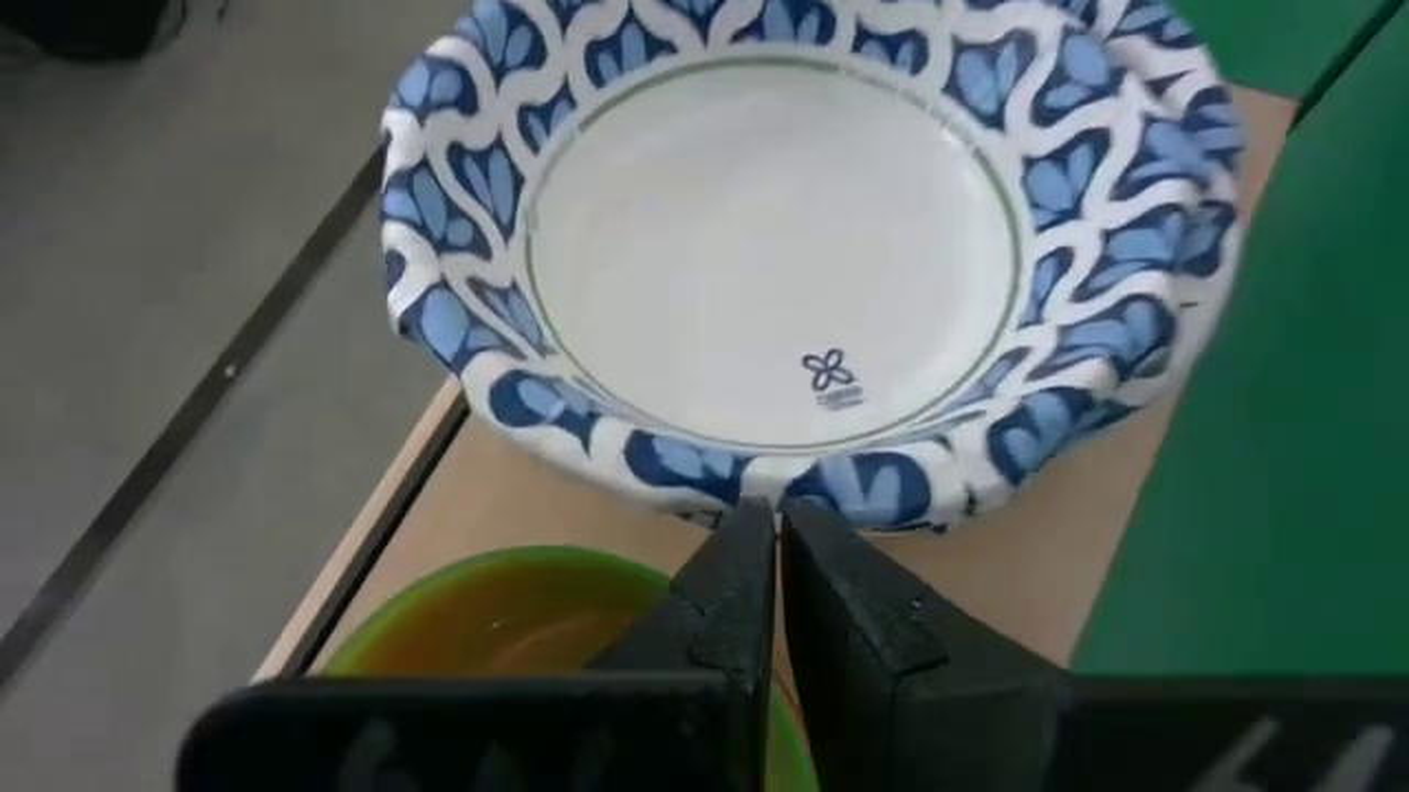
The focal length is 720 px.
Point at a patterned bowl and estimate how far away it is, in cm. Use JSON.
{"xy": [771, 221], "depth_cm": 20.1}
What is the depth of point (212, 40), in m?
1.728
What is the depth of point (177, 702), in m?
1.209
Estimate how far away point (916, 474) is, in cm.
13.2
